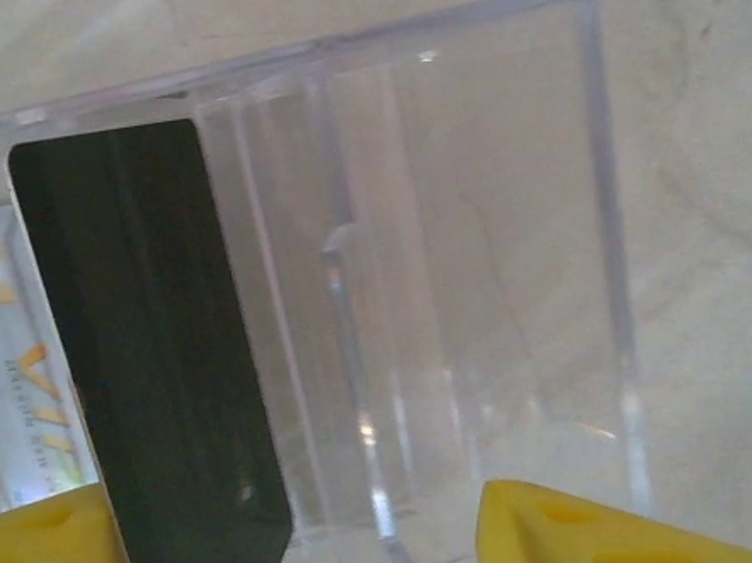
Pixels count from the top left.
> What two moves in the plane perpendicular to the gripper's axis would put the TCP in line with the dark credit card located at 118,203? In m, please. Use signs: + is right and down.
(-0.026, -0.039)
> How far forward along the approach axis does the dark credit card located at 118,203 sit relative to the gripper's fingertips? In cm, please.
1.9
